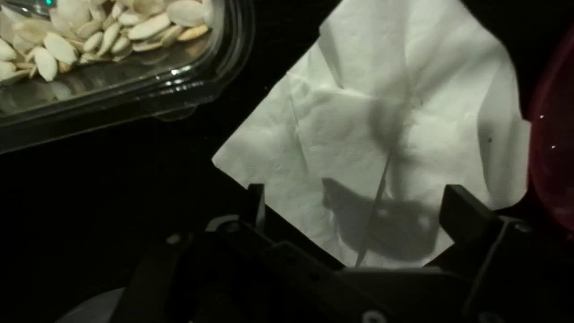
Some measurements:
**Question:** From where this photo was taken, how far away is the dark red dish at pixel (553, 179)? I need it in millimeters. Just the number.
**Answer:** 198

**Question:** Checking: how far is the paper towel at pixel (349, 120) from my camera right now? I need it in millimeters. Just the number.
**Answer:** 190

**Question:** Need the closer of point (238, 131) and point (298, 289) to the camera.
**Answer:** point (298, 289)

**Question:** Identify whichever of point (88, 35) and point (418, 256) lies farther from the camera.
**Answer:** point (418, 256)

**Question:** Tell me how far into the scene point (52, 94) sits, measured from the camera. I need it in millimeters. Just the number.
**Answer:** 162

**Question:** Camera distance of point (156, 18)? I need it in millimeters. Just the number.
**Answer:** 148

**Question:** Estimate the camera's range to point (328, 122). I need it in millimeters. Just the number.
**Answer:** 192

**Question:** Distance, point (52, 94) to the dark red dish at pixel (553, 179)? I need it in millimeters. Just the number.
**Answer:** 281

